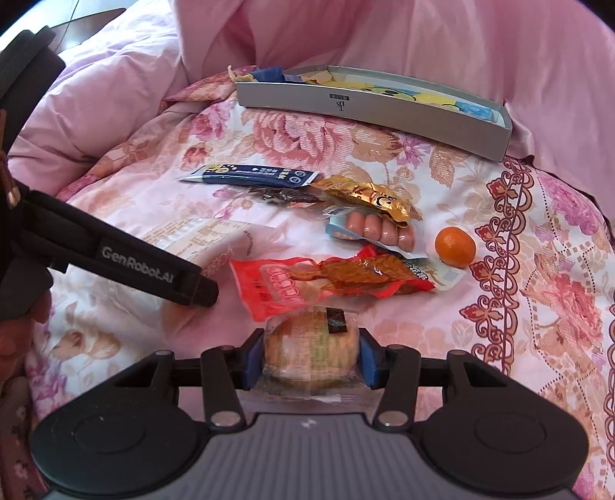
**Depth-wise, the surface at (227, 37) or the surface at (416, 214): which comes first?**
surface at (416, 214)

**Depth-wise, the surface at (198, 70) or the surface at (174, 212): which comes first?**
surface at (174, 212)

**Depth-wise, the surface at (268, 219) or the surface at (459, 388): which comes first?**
surface at (459, 388)

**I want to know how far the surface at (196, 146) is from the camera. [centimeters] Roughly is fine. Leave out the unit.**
37

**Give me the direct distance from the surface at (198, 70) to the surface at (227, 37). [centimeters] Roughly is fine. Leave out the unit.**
9

